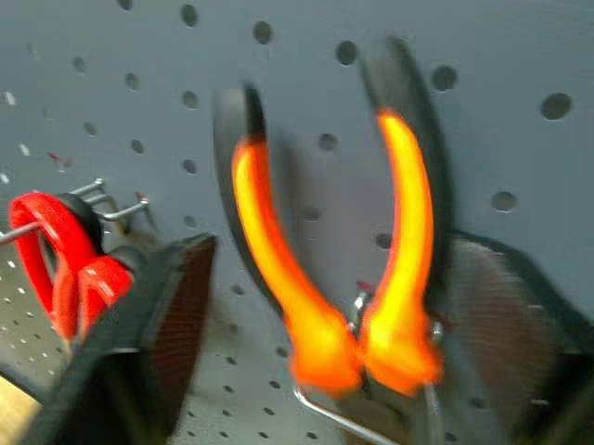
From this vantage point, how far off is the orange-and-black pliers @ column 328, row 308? It's 112 millimeters away.
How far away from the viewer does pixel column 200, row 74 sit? It's roughly 122 millimeters from the lens.
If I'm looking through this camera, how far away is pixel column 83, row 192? Maybe 163 millimeters.
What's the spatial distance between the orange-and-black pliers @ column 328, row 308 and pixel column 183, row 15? Roughly 102 millimeters in a straight line.
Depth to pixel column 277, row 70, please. About 112 millimeters from the camera.
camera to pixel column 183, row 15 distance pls 114 millimeters.
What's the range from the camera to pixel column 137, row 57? Maybe 128 millimeters.
